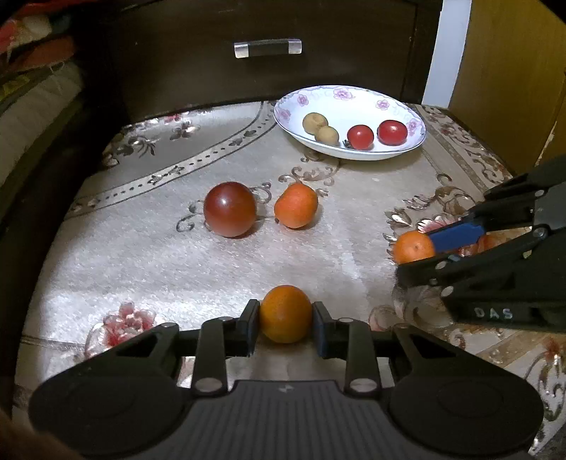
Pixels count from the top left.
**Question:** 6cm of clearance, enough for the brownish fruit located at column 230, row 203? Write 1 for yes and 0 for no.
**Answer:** 1

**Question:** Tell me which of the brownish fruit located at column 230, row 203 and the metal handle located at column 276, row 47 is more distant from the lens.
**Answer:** The metal handle

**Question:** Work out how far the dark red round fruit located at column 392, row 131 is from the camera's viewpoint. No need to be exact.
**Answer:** Around 25cm

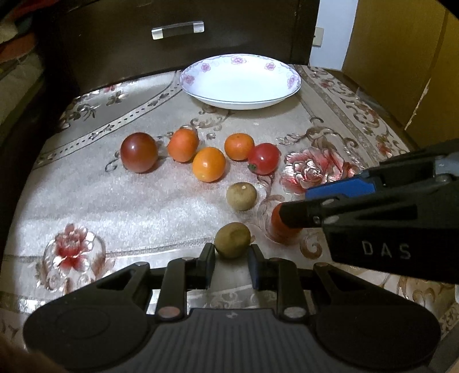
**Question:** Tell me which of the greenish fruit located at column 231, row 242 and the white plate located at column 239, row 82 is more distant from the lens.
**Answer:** The white plate

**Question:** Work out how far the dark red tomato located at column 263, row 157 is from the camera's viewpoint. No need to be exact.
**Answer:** Around 20cm

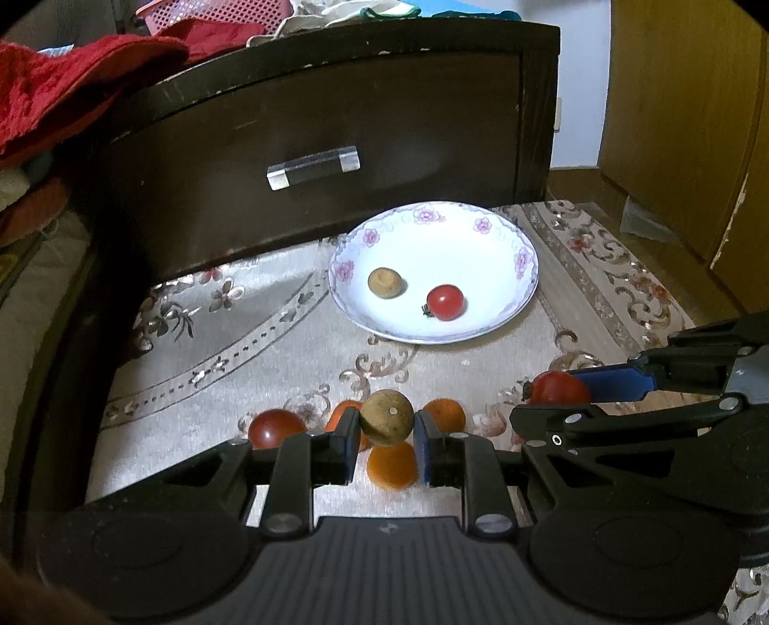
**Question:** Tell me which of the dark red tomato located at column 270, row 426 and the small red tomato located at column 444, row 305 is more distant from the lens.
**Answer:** The small red tomato

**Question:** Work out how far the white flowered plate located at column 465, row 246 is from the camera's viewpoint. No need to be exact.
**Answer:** Around 33cm

